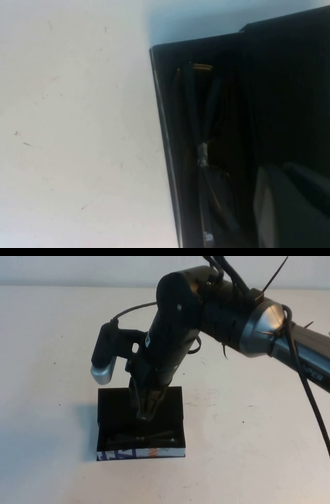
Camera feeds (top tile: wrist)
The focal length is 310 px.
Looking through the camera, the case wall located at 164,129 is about 23 cm away.
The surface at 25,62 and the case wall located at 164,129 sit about 12 cm from each other.
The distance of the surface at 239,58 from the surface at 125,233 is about 16 cm.
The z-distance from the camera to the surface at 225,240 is 23 cm.
